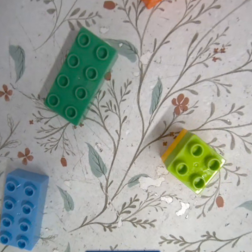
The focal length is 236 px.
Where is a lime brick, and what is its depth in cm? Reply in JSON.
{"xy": [195, 165], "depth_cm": 17.8}
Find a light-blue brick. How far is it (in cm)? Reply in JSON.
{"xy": [23, 208], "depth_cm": 20.9}
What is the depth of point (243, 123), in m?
0.199
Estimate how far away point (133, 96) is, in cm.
20.0
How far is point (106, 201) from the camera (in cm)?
22.2
